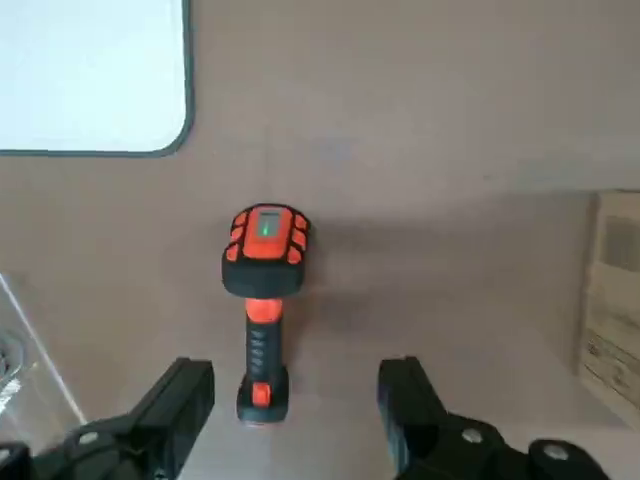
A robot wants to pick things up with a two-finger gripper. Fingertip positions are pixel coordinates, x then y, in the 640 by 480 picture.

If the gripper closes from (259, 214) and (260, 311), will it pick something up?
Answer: Yes

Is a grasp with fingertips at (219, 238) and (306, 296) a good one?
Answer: Yes

